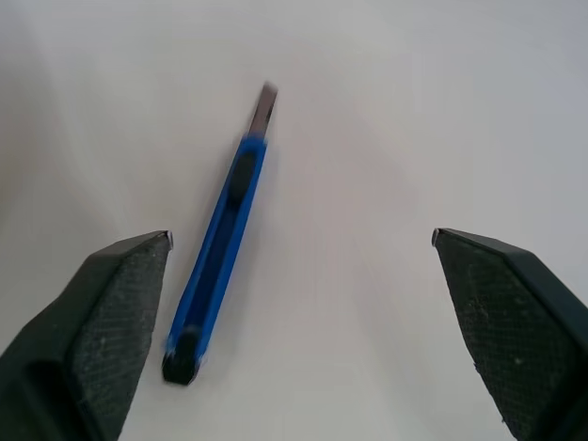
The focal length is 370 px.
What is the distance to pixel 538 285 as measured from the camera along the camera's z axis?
0.221 feet

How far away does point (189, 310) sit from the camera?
5.52 inches

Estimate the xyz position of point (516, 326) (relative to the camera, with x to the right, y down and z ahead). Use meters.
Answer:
(0.042, 0.020, 0.070)

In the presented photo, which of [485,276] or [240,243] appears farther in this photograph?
[240,243]

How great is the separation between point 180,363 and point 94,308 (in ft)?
0.26

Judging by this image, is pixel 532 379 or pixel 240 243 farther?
pixel 240 243

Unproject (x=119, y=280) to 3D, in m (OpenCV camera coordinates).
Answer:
(-0.034, 0.012, 0.071)

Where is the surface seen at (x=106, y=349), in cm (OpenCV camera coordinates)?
(-3.3, 2.3, 6.5)

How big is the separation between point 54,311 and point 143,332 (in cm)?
2.5

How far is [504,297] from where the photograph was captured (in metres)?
0.07

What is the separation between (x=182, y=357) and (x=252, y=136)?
10.6 cm

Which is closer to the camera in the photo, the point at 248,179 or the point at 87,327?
the point at 87,327

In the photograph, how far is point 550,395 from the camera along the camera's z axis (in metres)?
0.06

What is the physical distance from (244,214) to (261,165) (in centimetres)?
2.8

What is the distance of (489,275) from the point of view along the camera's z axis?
77 mm

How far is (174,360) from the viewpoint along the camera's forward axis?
0.432 feet

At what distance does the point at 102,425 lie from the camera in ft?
0.21

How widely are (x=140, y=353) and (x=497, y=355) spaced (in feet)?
0.24

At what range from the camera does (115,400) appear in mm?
68

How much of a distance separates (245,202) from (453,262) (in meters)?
0.10

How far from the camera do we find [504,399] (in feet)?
0.24
